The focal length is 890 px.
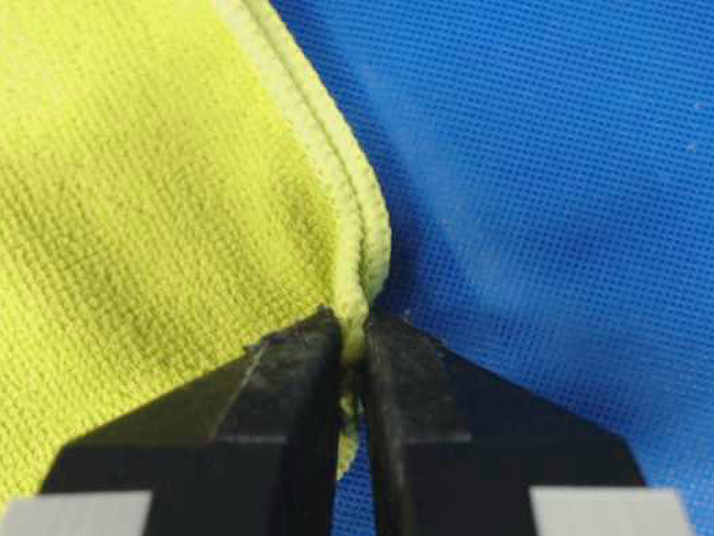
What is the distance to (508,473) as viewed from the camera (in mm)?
77

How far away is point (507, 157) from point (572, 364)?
39 millimetres

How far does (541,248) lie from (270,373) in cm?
6.9

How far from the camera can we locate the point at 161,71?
171 mm

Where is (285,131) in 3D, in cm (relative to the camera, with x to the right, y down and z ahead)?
(-1.4, -2.6, 16.9)

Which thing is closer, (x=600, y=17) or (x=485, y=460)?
(x=485, y=460)

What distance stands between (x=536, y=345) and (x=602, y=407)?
0.054 feet

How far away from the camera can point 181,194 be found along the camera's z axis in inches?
6.70

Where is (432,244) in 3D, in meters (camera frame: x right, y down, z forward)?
(0.014, -0.004, 0.160)

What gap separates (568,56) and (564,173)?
0.070 feet

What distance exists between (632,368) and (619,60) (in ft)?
0.184

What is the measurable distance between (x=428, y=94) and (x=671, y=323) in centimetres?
6.1

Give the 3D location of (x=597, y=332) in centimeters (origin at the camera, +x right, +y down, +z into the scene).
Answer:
(4.4, 1.2, 16.0)

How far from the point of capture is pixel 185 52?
0.564 feet

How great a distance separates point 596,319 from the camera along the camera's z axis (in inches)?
6.30

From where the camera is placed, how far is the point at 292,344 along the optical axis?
12.7cm

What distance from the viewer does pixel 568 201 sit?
0.161m

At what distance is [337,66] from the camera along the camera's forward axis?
0.162 metres

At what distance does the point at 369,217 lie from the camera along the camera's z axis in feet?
0.543
